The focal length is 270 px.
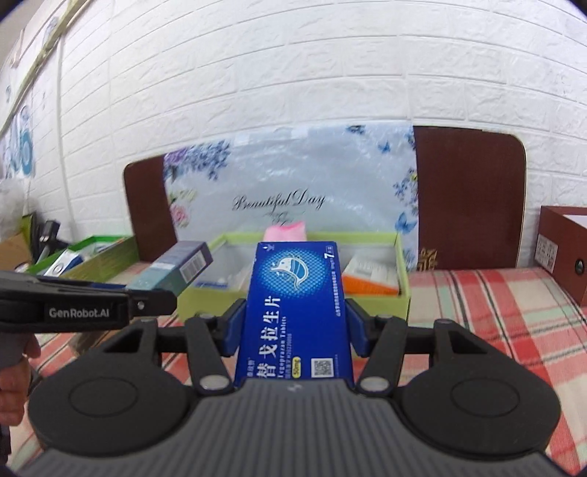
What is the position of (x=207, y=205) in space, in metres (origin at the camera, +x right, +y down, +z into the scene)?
(-0.170, -0.063, 0.515)

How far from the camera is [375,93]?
1.281 ft

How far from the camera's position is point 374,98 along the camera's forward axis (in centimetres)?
39.3

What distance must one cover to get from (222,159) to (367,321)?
44.3cm

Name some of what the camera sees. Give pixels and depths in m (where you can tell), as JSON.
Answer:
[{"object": "teal box", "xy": [172, 272]}, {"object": "blue tablet box", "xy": [295, 312], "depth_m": 0.128}]

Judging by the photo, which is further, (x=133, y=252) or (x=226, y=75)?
(x=133, y=252)

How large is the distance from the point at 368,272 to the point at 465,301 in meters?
0.164

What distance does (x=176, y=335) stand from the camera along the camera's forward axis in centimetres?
8.5

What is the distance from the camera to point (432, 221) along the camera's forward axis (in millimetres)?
410

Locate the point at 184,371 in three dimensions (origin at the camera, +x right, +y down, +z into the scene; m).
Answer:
(-0.129, 0.158, 0.275)

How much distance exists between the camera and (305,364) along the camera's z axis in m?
0.105

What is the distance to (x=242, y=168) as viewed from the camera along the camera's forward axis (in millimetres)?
472

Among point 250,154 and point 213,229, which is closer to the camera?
point 250,154

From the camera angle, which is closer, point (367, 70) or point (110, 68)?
point (367, 70)

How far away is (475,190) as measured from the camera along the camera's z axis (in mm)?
373

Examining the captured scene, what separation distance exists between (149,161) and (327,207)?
40.6cm

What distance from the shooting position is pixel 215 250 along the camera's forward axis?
0.415m

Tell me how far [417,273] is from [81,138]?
37.22 inches
